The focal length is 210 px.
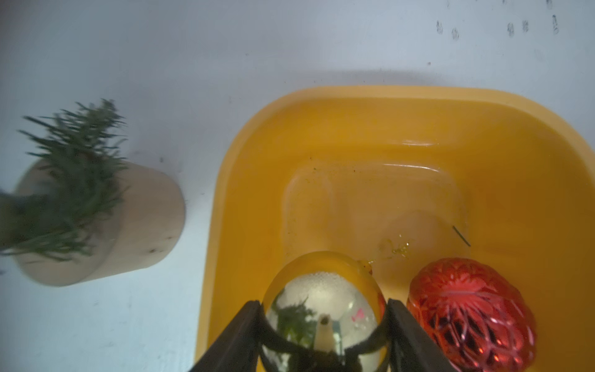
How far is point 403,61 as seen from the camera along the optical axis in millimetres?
170

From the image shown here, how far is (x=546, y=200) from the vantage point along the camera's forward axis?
0.102m

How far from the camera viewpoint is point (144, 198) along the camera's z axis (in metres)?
0.135

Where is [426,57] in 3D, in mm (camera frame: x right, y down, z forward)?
(99, -100, 168)

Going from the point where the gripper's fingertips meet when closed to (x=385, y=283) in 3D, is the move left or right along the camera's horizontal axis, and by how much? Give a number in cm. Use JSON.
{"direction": "right", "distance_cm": 5.0}

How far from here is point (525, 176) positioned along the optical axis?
0.360 ft

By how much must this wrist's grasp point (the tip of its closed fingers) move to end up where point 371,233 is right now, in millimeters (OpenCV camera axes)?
(42, -22, 52)

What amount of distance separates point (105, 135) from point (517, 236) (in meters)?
0.244

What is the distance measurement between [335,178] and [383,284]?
0.076 meters

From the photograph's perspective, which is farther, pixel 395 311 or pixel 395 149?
pixel 395 149

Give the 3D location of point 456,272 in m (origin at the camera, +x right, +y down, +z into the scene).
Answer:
(0.078, 0.040, 0.107)

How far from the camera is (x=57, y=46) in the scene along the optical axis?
0.666 feet

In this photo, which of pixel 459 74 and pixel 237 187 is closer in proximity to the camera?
pixel 237 187

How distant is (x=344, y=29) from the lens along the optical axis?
17.9cm

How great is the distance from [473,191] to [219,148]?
19.1 centimetres

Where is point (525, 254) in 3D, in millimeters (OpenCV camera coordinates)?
(120, 32, 112)

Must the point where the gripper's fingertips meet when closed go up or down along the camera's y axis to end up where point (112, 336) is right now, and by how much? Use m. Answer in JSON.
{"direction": "down", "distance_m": 0.054}

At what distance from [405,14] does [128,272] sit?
0.303 meters

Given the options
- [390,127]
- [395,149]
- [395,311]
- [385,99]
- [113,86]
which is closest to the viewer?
[395,311]

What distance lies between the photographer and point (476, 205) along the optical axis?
140 mm

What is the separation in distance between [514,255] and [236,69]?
0.233 metres

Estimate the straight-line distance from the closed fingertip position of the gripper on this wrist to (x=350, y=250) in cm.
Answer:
6.0

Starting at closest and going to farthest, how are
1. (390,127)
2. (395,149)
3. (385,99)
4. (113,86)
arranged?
(385,99)
(390,127)
(395,149)
(113,86)

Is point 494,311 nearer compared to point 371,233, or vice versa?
point 494,311

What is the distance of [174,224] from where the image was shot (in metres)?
0.158

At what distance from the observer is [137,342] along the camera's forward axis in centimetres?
15.8

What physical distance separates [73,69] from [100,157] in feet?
0.514
